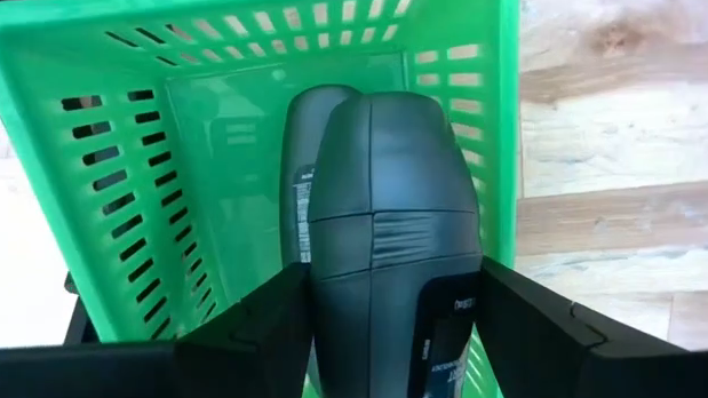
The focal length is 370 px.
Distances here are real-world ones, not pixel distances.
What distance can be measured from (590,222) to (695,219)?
0.116 feet

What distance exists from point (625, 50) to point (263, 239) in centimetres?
15.6

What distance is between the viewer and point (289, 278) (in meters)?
0.09

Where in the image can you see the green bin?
(161, 36)

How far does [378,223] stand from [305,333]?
0.03 meters

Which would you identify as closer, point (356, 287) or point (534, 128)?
point (356, 287)

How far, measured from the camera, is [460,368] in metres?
0.09

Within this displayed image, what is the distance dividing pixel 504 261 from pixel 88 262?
121 mm

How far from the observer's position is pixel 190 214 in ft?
0.52

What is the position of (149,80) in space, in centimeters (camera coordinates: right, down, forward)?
(-7.7, -4.5, 14.0)

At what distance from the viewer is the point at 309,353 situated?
8.8cm

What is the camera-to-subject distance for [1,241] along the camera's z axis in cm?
19.7

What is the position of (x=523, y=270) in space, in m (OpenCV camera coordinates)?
(0.074, 0.031, 0.159)

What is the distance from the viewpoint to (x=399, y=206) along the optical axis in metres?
0.08

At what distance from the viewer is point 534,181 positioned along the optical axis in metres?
0.14

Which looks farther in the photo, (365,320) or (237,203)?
(237,203)

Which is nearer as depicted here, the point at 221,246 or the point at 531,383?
the point at 531,383

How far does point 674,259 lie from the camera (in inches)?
5.59

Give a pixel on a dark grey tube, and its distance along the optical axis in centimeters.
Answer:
[389,212], 8.2 centimeters
